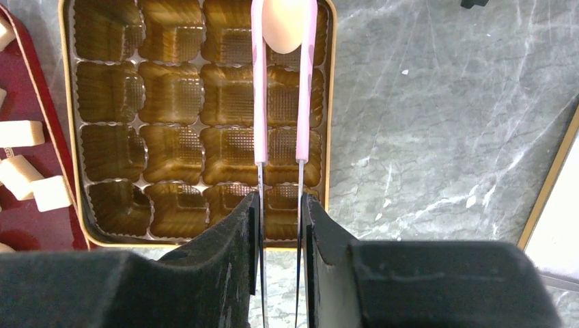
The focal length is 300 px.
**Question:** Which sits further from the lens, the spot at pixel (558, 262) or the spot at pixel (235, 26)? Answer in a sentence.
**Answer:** Comparing the spot at pixel (235, 26) with the spot at pixel (558, 262), the object at greater depth is the spot at pixel (558, 262).

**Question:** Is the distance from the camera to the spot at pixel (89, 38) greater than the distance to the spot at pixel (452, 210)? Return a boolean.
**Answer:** False

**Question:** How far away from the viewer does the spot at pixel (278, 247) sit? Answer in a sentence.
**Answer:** The scene depth at the spot at pixel (278, 247) is 0.219 metres.

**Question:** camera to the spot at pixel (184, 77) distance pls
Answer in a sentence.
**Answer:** The camera is separated from the spot at pixel (184, 77) by 0.237 metres.

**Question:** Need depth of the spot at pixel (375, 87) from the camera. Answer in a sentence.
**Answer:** The spot at pixel (375, 87) has a depth from the camera of 0.255 metres.

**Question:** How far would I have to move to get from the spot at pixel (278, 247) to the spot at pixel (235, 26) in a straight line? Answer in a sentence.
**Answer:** The real-world distance between the spot at pixel (278, 247) and the spot at pixel (235, 26) is approximately 0.170 metres.

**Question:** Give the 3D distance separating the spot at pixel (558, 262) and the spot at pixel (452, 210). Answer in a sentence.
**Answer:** The segment joining the spot at pixel (558, 262) and the spot at pixel (452, 210) has a length of 0.118 metres.

